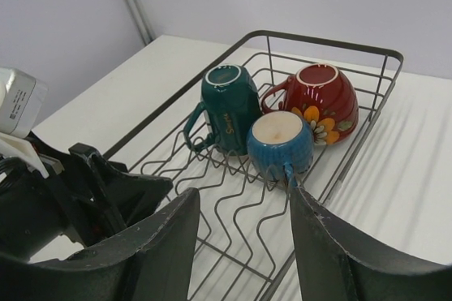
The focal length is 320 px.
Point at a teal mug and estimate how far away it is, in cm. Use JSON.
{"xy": [230, 104], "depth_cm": 40.1}
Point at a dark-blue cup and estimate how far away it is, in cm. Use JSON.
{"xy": [280, 139], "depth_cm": 37.7}
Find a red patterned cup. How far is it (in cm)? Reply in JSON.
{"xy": [320, 93], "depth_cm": 41.1}
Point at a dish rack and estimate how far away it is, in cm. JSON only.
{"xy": [244, 251], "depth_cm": 37.7}
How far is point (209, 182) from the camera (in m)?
0.464
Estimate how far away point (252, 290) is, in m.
0.344
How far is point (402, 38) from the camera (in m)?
0.527
